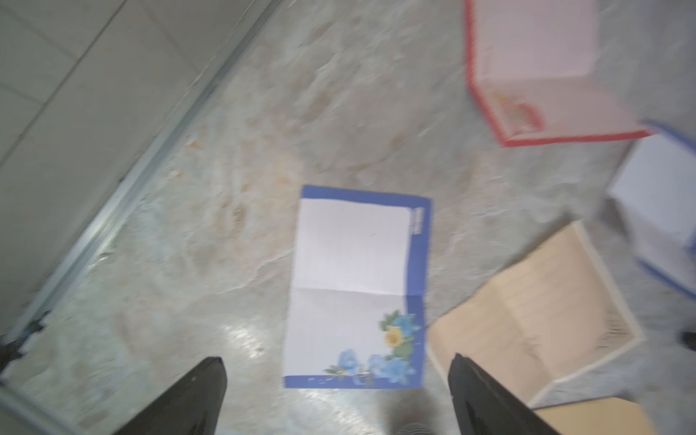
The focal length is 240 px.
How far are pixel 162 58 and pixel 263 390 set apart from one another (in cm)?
27.6

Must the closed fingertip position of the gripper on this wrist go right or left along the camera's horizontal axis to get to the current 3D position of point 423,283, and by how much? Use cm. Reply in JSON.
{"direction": "right", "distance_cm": 8.0}

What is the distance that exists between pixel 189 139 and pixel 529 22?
0.325 metres

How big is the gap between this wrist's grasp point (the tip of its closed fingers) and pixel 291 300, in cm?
13.2

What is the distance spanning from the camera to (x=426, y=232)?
0.226 metres

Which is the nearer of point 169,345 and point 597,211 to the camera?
point 169,345

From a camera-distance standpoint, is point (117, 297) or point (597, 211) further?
point (597, 211)

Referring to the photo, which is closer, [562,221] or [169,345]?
[169,345]

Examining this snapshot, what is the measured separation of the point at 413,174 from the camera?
0.735ft

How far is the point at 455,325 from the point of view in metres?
0.230

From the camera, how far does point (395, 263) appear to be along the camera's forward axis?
0.738 feet

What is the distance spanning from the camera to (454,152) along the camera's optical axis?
0.226 m

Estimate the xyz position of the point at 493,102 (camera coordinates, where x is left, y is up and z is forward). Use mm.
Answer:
(-141, 106, 219)

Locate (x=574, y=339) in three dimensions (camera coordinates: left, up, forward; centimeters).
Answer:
(-23.5, -10.2, 24.0)

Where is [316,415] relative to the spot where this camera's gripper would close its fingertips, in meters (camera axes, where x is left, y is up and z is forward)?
(0.020, -0.111, 0.129)

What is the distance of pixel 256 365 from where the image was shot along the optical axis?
219 mm

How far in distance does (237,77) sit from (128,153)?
4.67 inches

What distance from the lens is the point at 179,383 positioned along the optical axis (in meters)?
0.075

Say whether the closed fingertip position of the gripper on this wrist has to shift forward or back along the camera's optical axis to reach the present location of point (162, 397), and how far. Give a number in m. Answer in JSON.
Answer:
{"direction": "back", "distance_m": 0.028}

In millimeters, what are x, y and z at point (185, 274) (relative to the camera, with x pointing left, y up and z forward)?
(134, -37, 214)

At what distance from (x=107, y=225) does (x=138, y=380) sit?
0.428 feet

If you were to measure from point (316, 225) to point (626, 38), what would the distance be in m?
0.336

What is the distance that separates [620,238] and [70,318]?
0.516m

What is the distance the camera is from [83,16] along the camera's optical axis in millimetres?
143

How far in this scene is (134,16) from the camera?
162 millimetres
